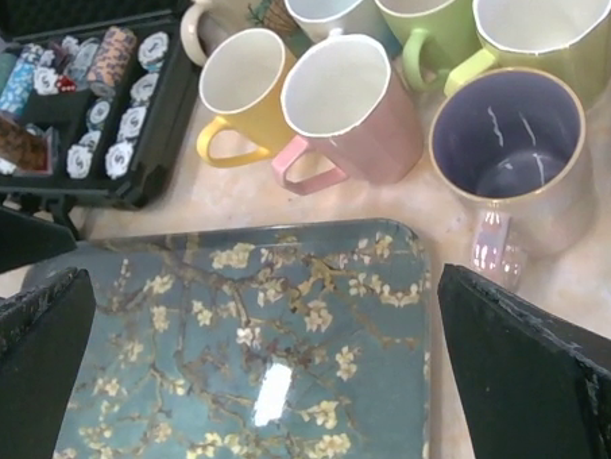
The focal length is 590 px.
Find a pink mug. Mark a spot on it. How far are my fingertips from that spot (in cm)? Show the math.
Where the fingertips would meet: at (265, 279), depth: about 14.9 cm
Pink mug: at (345, 103), depth: about 44.1 cm
Ahead = object depth - fingertip depth = 44.1 - 14.9 = 29.2 cm
Right of the fingertips: about 5.3 cm
Down from the fingertips: about -9.2 cm
Distance = sqrt(ahead^2 + right^2 + down^2) = sqrt(29.2^2 + 5.3^2 + (-9.2)^2) = 31.1 cm
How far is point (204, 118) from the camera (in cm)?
62.0
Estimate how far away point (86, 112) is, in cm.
64.2
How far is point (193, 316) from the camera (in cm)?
52.3
